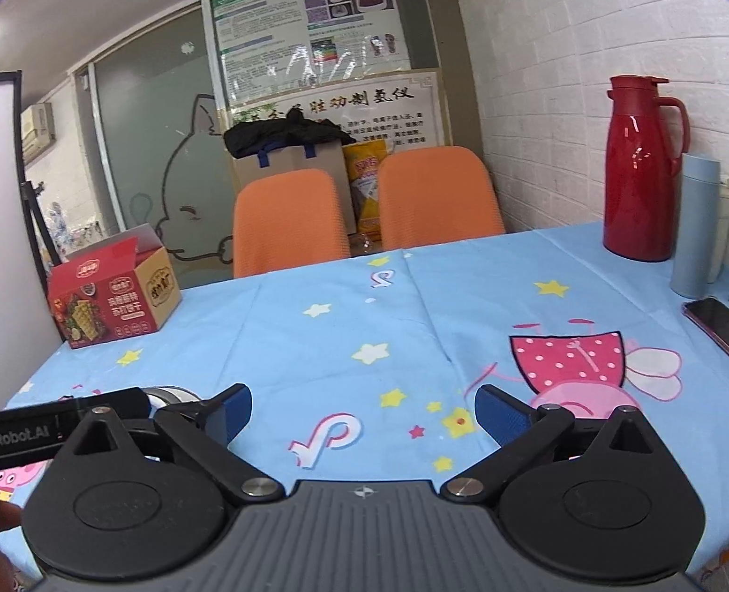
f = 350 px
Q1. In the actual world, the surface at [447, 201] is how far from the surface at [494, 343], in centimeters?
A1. 76.8 centimeters

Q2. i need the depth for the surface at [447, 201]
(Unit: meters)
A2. 1.016 meters

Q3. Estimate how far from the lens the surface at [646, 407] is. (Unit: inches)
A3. 8.2 inches

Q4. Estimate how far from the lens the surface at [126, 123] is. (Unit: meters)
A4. 1.301 meters

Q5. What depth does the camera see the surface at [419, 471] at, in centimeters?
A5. 22.0 centimeters

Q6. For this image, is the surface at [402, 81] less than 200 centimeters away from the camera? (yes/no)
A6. Yes

